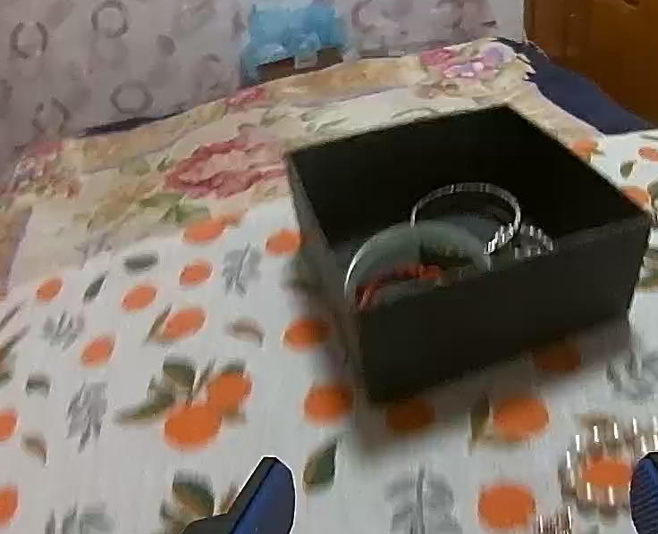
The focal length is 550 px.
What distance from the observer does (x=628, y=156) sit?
0.34m

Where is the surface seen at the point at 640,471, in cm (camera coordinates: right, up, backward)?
(6.3, -4.3, -9.5)

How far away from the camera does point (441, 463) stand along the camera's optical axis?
19.0 cm

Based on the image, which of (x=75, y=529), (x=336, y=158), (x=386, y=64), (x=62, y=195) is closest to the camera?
(x=75, y=529)

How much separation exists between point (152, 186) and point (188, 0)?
1.09m

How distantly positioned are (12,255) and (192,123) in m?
0.57

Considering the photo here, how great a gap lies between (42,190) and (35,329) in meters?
0.99

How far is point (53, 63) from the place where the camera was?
1.78 m

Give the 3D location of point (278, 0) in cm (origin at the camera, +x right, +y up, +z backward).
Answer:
(-23.6, 99.5, -190.3)

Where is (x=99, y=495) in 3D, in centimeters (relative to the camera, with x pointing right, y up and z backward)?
(-10.2, -9.1, -20.5)

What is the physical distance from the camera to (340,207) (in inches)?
11.61

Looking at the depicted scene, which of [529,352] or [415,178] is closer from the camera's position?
[529,352]

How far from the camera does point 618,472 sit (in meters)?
0.17

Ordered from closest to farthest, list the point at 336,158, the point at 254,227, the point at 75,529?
1. the point at 75,529
2. the point at 336,158
3. the point at 254,227

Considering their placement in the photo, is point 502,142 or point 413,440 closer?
point 413,440

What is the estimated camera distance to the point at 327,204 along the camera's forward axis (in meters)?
0.29

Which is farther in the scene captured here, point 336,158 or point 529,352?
point 336,158

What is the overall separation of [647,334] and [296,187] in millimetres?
176

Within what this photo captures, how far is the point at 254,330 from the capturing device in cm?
26.3

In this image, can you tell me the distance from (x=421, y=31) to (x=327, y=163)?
197.4 cm

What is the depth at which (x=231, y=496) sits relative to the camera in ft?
0.64

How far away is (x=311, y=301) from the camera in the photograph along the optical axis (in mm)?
272

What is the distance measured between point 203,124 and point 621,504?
1270mm
